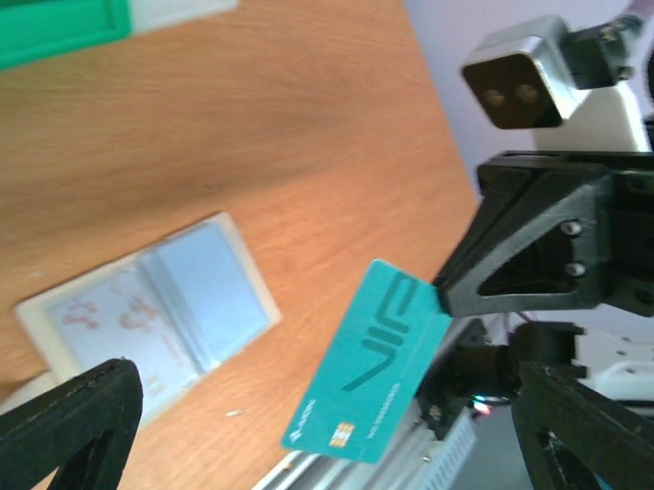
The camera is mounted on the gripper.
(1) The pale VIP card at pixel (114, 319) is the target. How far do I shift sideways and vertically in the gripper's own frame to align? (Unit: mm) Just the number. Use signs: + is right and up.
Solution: -137, -84
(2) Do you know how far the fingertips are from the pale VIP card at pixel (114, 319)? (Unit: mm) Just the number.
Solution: 211
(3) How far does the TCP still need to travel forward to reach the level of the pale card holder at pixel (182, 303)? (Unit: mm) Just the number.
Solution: 166
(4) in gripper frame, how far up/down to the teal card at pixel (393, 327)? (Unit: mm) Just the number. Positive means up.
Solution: -33
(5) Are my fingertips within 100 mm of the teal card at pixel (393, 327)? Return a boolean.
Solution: true
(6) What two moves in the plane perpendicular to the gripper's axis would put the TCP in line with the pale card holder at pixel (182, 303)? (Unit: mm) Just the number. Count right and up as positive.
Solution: -105, -93
